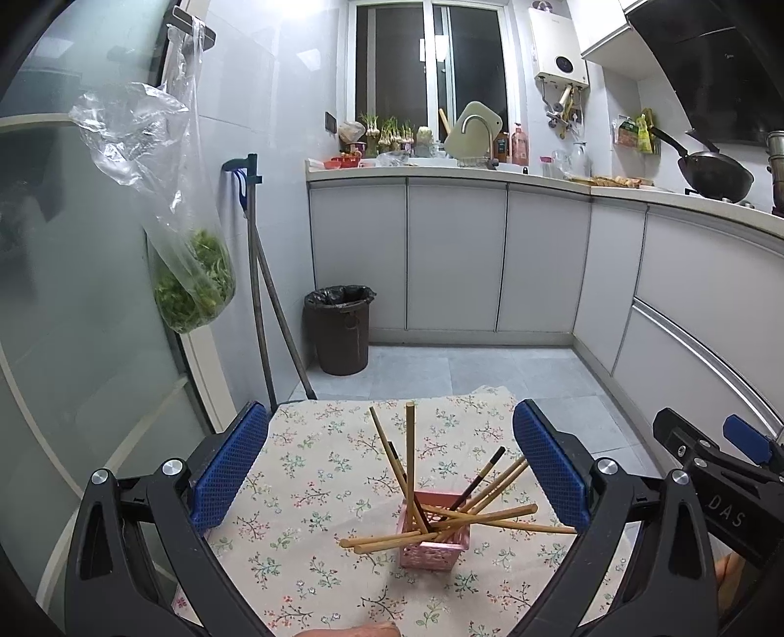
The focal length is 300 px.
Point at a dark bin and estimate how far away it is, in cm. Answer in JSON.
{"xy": [336, 312], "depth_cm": 106.0}
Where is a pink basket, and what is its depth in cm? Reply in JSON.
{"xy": [431, 556], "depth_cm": 26.5}
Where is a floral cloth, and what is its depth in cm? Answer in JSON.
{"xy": [319, 483], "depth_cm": 42.0}
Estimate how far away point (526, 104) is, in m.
1.331
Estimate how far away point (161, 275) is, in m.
0.248
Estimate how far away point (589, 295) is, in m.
1.123
